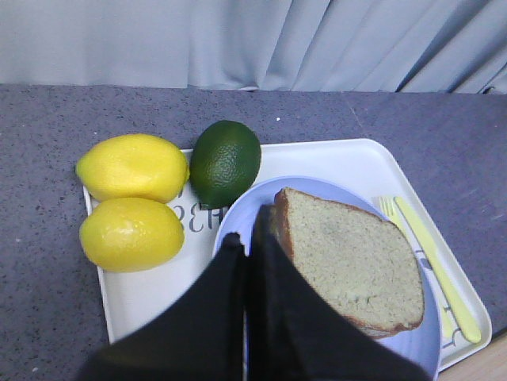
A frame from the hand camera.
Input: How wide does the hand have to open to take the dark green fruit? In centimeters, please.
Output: 6.3 cm
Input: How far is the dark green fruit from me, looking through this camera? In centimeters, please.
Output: 33.7 cm
